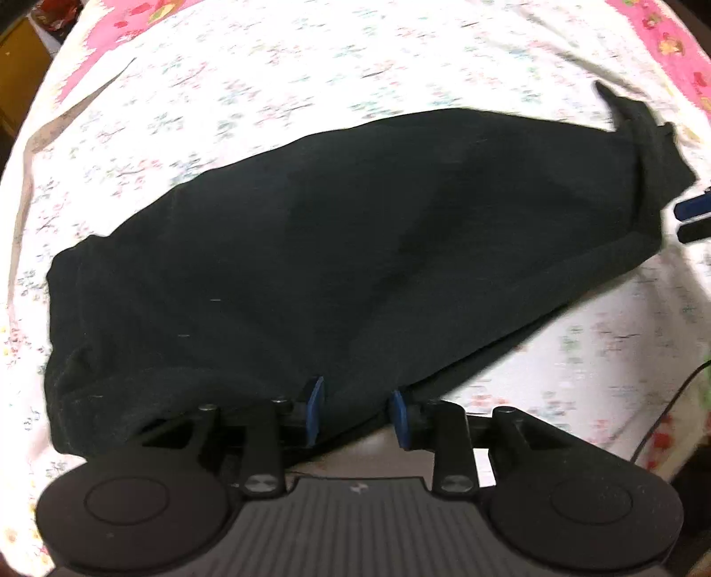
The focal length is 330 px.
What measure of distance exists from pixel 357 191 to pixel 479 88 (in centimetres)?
21.7

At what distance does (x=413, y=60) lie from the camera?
0.28 m

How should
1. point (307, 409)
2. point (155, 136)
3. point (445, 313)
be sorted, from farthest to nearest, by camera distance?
point (155, 136), point (445, 313), point (307, 409)

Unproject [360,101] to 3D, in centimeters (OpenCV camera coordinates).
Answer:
(0.0, -18.5, 25.9)

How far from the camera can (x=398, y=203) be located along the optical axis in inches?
7.66

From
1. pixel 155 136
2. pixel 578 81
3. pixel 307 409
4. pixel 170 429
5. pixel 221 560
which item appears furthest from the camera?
pixel 578 81

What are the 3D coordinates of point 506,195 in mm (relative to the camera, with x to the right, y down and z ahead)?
(102, -76, 205)

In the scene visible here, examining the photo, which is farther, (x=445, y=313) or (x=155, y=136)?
(x=155, y=136)

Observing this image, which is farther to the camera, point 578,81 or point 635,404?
point 578,81

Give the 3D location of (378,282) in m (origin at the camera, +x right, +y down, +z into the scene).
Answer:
(0.011, -0.013, 0.188)

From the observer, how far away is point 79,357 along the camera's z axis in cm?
16.4

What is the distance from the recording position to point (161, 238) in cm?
19.1

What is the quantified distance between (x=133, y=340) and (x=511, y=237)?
0.829ft

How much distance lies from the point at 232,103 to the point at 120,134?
0.464 feet

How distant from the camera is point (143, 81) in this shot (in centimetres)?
28.0

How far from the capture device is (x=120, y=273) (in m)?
0.18

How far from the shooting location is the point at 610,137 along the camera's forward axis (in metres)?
0.23

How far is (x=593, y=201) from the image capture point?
204 millimetres

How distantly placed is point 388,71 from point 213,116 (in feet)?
0.59

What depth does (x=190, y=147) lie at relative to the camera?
248 millimetres

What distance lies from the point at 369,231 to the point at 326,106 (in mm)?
154

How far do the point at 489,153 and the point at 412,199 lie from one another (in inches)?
2.92
